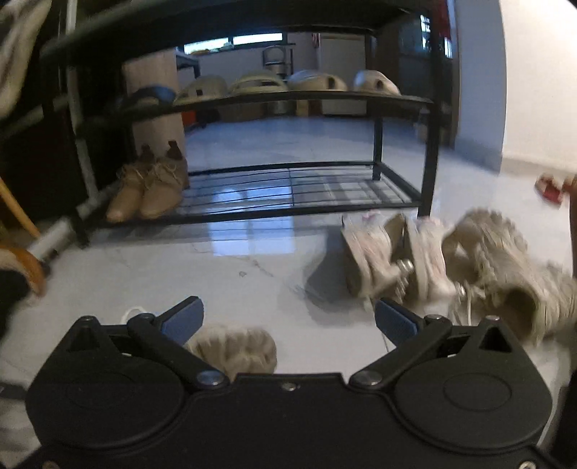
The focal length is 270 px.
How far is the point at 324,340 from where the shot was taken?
29.1 cm

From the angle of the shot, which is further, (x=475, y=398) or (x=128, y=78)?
(x=128, y=78)

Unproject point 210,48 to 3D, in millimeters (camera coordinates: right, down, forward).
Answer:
(-958, -2272, 2504)

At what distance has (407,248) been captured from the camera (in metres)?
0.307

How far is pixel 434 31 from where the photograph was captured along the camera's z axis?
0.307 m

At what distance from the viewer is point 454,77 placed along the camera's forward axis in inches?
39.38

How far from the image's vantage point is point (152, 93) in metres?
0.422

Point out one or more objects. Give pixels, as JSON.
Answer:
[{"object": "shoe rack", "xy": [288, 209]}]

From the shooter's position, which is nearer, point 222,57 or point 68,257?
point 68,257

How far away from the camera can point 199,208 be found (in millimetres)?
626

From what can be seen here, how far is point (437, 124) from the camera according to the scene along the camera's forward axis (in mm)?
396

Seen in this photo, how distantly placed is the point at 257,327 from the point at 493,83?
1.254 meters

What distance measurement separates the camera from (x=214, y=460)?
33mm

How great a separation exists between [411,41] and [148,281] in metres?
3.062

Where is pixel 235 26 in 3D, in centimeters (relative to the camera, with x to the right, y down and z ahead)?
(-12.8, -49.2, 46.8)

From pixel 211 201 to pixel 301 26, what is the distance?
505 millimetres

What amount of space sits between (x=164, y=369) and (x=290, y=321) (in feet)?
0.902

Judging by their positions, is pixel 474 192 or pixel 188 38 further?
pixel 474 192
